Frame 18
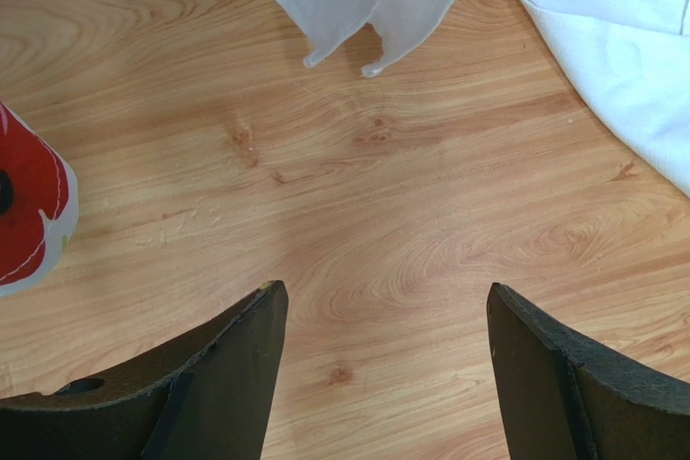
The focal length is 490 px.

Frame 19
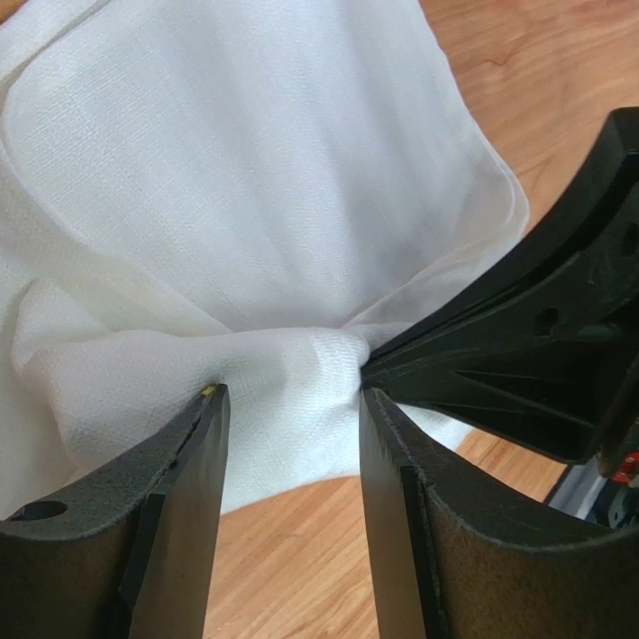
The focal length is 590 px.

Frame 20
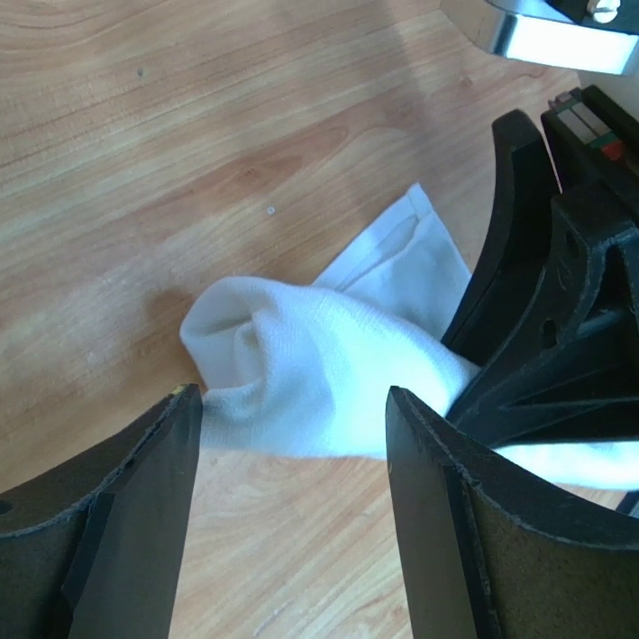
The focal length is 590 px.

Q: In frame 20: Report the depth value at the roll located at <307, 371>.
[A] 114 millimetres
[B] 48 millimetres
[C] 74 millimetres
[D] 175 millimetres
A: [D]
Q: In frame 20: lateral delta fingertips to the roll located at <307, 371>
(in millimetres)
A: 4 millimetres to the right
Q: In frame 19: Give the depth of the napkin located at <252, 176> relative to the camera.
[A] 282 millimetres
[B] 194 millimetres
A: [B]
